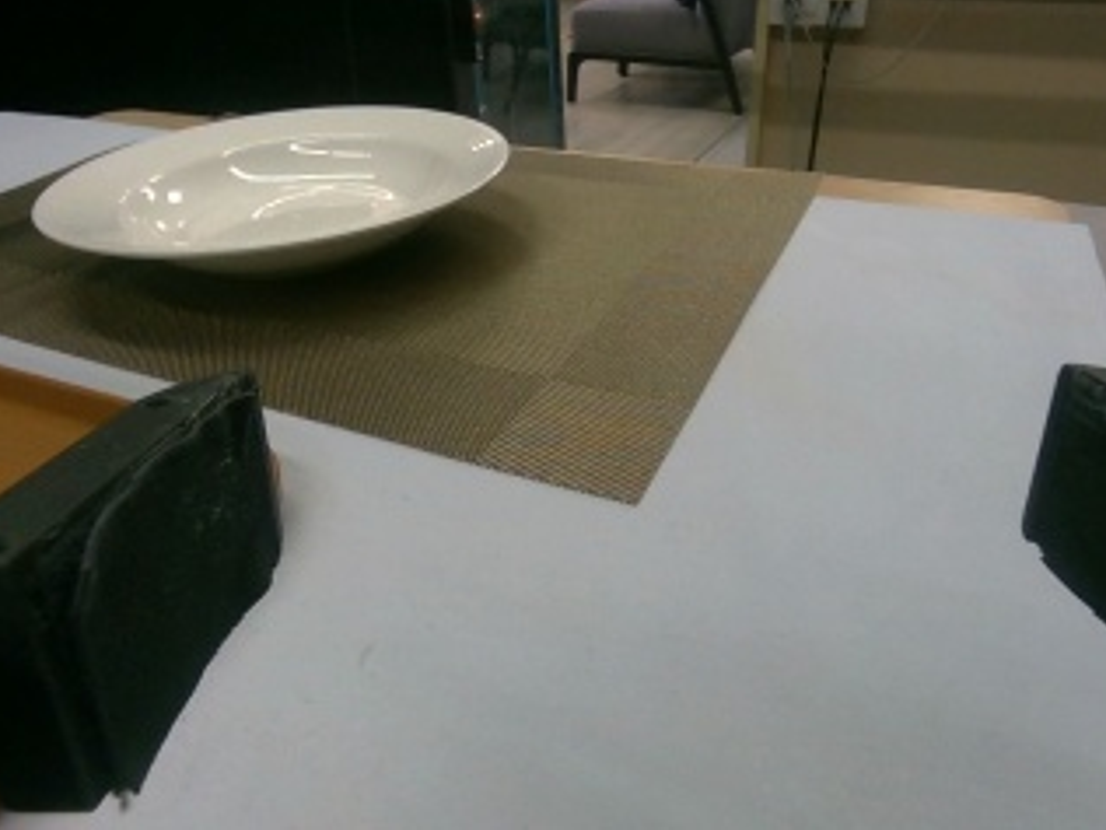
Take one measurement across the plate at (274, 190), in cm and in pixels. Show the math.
Actual size ≈ 19.5 cm
Edge pixels: (33, 220), (499, 168)
Size in the image = sqrt((499 - 33)^2 + (220 - 168)^2) = 469 px
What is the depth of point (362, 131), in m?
0.43
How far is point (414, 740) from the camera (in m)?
0.16
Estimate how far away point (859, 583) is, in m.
0.19
